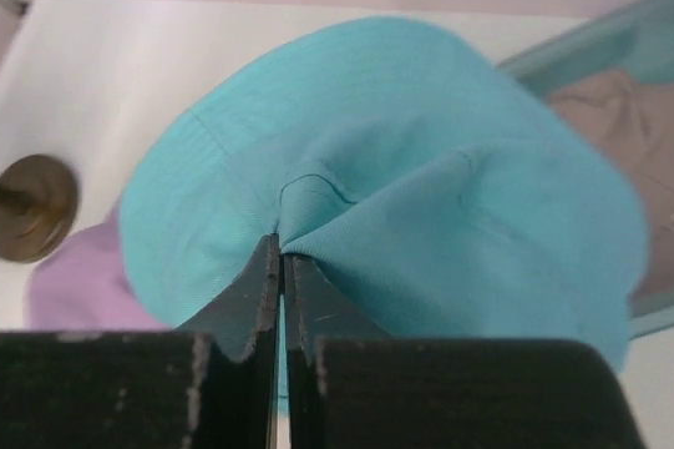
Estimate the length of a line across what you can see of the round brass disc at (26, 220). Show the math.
Physical size: about 14.7 cm
Edge pixels: (9, 260), (53, 159)
Size in the image = sqrt((53 - 9)^2 + (260 - 159)^2) = 110 px
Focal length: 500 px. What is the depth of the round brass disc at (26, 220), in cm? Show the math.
Distance from the camera = focal length * physical size / size in the image = 500 * 14.7 / 110 = 66.8 cm
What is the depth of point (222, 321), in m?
0.084
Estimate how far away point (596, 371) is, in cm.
3.5
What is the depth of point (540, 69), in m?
0.462
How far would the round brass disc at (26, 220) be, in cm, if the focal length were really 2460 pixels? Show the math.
Distance from the camera = focal length * physical size / size in the image = 2460 * 14.7 / 110 = 328.7 cm
